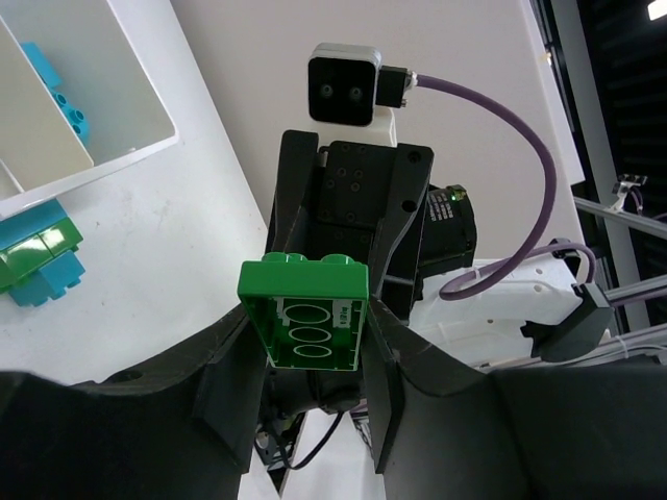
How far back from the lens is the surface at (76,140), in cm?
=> 26.7 centimeters
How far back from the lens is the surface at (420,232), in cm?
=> 23.2 centimeters
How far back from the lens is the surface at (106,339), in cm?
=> 32.4 centimeters
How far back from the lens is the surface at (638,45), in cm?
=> 313.3 centimeters
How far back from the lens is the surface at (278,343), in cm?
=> 13.9 centimeters
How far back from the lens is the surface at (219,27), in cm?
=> 71.5 centimeters
